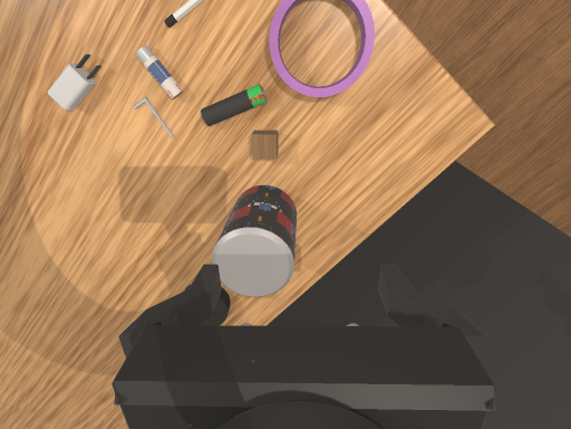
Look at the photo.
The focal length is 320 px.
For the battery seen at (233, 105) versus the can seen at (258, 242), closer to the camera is the can.
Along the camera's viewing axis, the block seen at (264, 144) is 32.3 cm out.
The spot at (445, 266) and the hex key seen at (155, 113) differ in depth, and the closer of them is the hex key seen at (155, 113).
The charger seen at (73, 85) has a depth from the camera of 31.1 cm.
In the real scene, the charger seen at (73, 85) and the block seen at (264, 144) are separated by 19.4 cm, point to point.
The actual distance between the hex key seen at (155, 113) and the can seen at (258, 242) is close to 18.2 cm.
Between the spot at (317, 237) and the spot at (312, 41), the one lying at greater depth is the spot at (317, 237).
